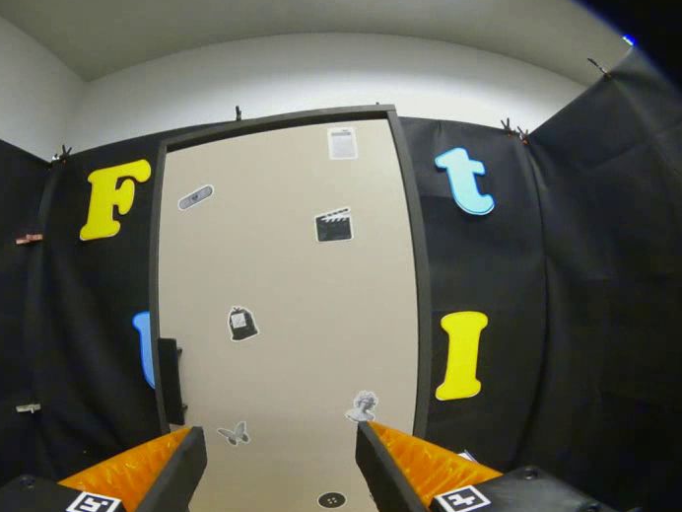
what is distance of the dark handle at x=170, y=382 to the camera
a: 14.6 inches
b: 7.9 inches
a
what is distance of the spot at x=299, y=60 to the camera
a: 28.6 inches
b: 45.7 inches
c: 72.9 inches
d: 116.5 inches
b
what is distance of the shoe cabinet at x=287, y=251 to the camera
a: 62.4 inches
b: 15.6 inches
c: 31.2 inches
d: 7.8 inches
b
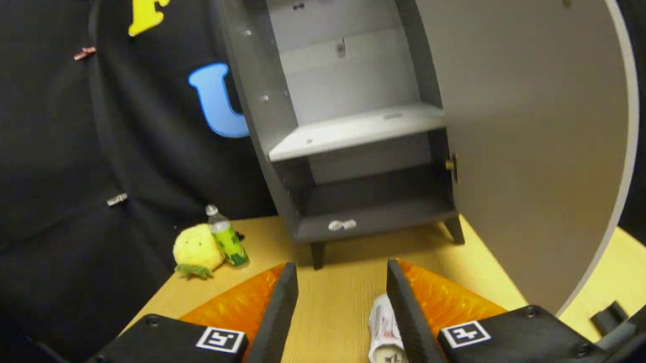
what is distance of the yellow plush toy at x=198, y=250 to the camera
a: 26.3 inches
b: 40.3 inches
a
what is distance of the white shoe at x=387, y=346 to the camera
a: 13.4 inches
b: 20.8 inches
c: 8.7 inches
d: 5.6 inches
a
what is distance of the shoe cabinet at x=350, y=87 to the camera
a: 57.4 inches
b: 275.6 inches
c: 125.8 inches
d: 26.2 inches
d
